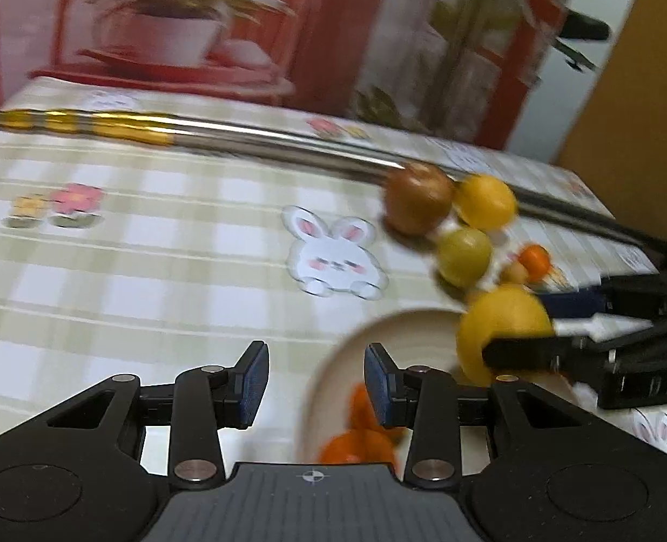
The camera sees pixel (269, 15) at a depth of 21.4 in.
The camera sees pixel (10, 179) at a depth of 10.1 in.
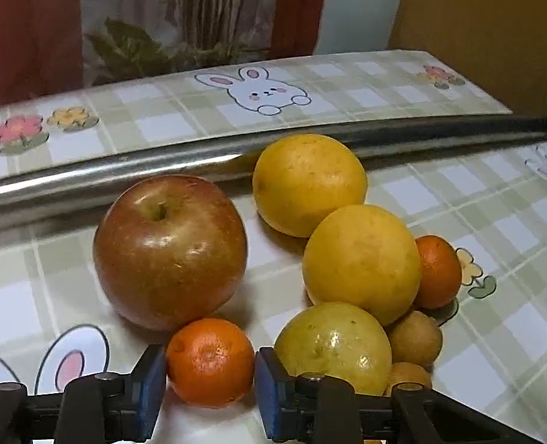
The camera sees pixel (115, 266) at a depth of 6.2 in.
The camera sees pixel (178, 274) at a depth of 6.2 in.
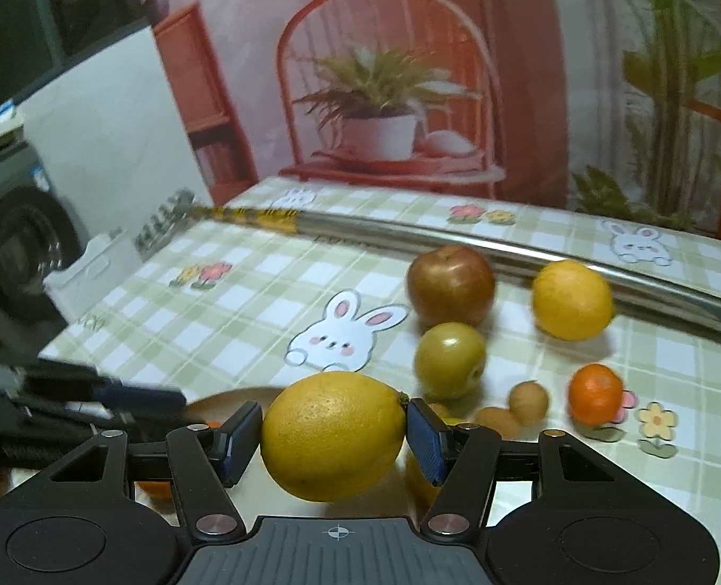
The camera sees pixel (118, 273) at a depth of 43.3 in.
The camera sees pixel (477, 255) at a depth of 10.7 in.
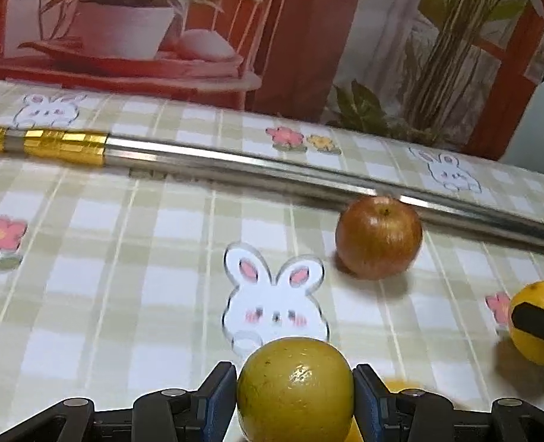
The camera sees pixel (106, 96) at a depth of 18.6 in.
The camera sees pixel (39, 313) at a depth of 9.7 in.
